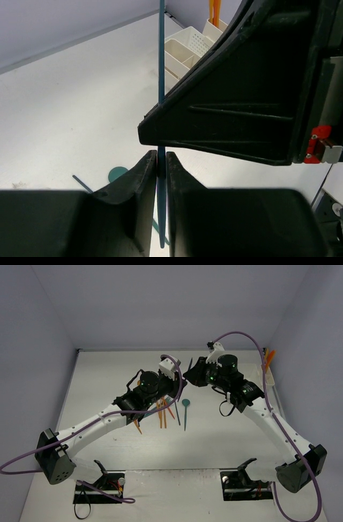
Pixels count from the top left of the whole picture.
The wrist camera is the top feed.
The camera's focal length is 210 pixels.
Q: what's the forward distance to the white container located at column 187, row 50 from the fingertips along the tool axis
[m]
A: Approx. 0.325 metres
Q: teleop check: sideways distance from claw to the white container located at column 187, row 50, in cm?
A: 4.2 centimetres to the right
